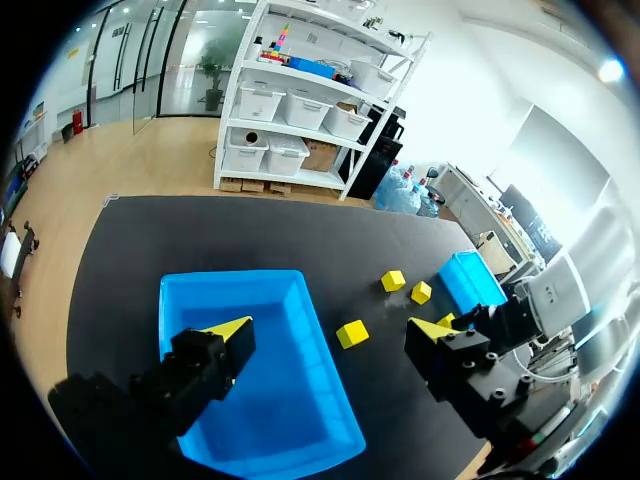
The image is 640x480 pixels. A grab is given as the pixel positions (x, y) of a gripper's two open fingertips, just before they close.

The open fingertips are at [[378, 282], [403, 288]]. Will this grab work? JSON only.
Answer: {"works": true}

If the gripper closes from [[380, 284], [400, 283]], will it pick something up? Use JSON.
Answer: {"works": true}

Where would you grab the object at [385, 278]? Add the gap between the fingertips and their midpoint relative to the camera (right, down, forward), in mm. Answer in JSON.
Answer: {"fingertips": [[382, 270], [396, 297]], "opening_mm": 62, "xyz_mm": [117, 76, 393]}

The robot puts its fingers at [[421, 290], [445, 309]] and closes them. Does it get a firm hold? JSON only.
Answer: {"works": false, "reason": "finger_hits_object"}

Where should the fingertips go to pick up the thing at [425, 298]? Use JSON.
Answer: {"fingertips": [[416, 282], [419, 307]]}

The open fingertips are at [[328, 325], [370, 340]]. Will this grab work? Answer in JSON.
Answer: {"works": true}

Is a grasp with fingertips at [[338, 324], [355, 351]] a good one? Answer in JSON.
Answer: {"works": true}

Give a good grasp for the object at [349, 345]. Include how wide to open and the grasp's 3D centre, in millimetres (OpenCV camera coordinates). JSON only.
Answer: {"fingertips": [[341, 317], [361, 353]], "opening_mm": 63, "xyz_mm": [32, 135, 289]}

